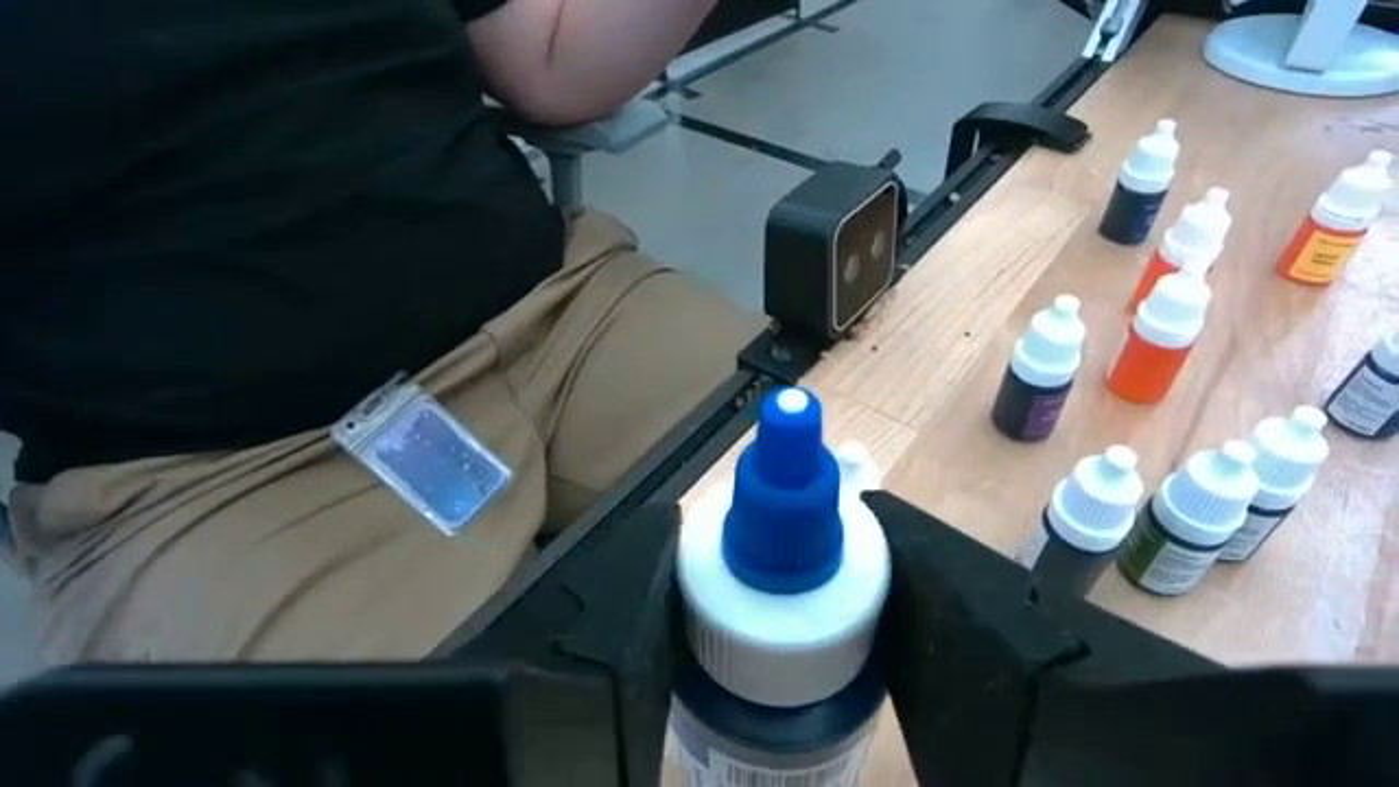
### To pass between the small food coloring bottle near (1037, 383) and the blue-capped bottle near (783, 547) without going around either, which side of the small food coloring bottle near (1037, 383) should the fingers skim past, right or left?
(A) left
(B) right
(A) left

### If the blue-capped bottle near (783, 547) slid into the small food coloring bottle near (1037, 383), which way would the small food coloring bottle near (1037, 383) get knocked from the camera's view, right or left?
(A) right
(B) left
(A) right

### Using a camera frame where z increases straight out from the lens, is the z value of the small food coloring bottle near (1037, 383) smaller than that of the blue-capped bottle near (783, 547)?
(A) yes
(B) no
(B) no

